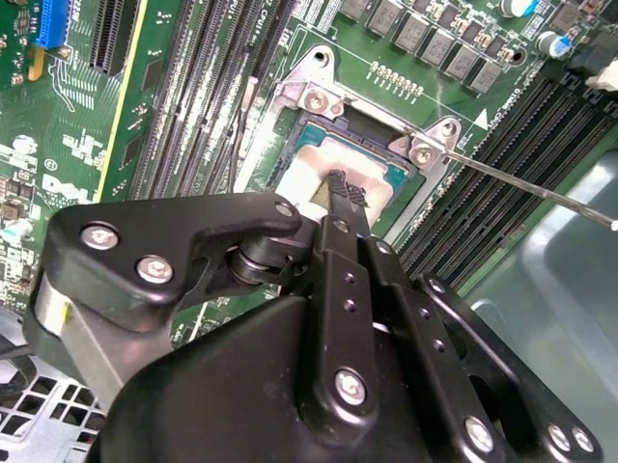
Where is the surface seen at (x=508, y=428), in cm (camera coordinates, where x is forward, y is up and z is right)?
(8.7, -4.6, 4.6)

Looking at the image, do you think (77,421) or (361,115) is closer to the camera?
(361,115)

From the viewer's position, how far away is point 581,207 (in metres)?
0.091

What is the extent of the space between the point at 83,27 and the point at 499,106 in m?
0.152

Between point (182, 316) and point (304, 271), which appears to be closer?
point (304, 271)

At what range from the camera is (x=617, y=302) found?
13.0 cm

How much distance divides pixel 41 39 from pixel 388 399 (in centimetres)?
14.8

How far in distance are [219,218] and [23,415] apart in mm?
231

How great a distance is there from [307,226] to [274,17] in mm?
71

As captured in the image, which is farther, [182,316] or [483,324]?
[182,316]

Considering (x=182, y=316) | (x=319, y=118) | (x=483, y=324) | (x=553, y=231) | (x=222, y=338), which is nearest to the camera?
(x=222, y=338)

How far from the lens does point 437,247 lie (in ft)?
0.579

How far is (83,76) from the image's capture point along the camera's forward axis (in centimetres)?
14.0

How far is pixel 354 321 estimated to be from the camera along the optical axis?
0.078m

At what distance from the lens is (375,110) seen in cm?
14.1

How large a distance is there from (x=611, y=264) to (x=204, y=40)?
165 millimetres

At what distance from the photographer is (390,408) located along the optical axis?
7.1 centimetres

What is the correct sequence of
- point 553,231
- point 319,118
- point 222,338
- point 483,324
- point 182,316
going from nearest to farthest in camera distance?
point 222,338
point 483,324
point 319,118
point 553,231
point 182,316

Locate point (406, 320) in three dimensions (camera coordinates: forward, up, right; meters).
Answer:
(0.089, -0.021, 0.023)

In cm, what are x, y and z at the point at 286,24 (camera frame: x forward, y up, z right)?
(12.9, 6.9, -0.7)

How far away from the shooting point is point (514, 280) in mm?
173

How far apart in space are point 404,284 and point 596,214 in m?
0.049

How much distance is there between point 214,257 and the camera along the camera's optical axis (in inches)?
3.93
